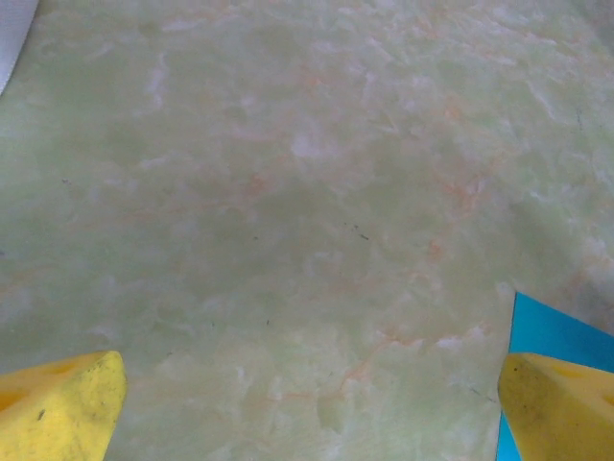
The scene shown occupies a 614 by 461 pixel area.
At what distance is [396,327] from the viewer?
221mm

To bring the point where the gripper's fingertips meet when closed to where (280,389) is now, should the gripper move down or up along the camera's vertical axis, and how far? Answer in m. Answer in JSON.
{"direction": "down", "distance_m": 0.052}

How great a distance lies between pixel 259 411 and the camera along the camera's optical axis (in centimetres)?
18.7

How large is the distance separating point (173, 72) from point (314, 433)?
0.23 meters

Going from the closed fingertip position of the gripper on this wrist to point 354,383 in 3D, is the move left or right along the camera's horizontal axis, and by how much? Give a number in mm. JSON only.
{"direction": "right", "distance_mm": 25}

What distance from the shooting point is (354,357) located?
0.685ft

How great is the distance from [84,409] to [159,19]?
24.8cm

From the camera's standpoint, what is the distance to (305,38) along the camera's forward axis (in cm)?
27.5

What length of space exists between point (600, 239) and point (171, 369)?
32.0 centimetres

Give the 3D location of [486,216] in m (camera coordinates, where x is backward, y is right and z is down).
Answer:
(-0.267, 0.128, -0.010)

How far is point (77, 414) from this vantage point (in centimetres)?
7.8

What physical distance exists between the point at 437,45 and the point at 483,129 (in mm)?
82

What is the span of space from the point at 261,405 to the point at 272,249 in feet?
0.27

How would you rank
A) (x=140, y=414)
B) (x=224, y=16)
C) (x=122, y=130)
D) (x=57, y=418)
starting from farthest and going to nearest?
(x=224, y=16)
(x=122, y=130)
(x=140, y=414)
(x=57, y=418)

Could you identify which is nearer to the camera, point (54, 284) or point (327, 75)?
point (54, 284)

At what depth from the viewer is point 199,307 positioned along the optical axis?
0.20m

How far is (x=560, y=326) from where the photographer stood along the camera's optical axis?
254 mm

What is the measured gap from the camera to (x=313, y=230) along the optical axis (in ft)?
0.74

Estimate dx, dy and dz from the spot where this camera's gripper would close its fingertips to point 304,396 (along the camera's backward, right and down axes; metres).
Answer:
(-0.100, -0.002, 0.056)

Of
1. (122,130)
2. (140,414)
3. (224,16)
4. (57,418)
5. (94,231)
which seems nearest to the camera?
(57,418)

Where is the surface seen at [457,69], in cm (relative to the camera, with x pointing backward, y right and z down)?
(-31.0, 12.4, -13.3)

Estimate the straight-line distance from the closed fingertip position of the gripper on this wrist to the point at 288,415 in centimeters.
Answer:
11.5

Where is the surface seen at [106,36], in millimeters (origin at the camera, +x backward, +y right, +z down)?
(-232, -125, -121)

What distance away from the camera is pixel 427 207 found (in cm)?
25.6

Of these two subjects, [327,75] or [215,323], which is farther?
[327,75]

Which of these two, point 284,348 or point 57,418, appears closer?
point 57,418

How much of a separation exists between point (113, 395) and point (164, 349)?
0.10 metres
